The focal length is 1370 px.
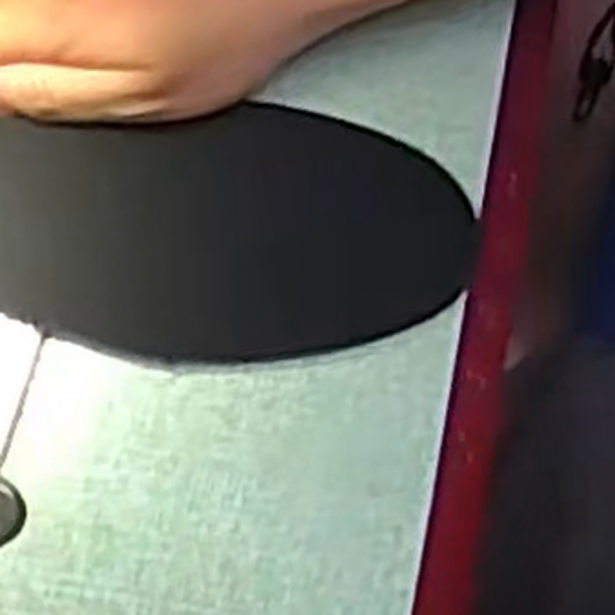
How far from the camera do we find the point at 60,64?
0.42m

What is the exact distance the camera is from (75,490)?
0.37m

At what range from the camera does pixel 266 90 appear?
0.44 meters

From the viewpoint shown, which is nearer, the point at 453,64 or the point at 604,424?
the point at 453,64

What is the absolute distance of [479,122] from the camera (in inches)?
17.03

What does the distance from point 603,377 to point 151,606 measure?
0.27m

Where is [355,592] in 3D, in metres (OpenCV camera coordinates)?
(0.013, 0.074, 0.351)

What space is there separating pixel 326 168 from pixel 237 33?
49mm

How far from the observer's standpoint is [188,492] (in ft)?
1.20

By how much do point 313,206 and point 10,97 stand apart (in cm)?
10.0

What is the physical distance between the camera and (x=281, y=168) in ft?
1.40

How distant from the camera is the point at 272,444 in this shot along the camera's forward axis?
37.5 centimetres

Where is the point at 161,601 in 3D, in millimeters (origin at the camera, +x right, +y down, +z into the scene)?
(-38, 76, 350)

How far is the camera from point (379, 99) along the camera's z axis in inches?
17.24

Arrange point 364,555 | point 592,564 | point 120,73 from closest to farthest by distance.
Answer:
point 364,555, point 120,73, point 592,564

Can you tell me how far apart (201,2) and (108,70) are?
3.4 centimetres

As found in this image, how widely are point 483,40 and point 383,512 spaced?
169 millimetres

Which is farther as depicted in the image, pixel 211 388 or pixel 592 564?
pixel 592 564

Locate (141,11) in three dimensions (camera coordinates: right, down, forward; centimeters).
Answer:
(-4.9, -8.6, 40.5)

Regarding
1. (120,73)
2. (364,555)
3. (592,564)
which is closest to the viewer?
(364,555)

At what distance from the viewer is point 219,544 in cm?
35.9

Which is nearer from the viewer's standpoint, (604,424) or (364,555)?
(364,555)

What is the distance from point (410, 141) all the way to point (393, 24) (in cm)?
4.4
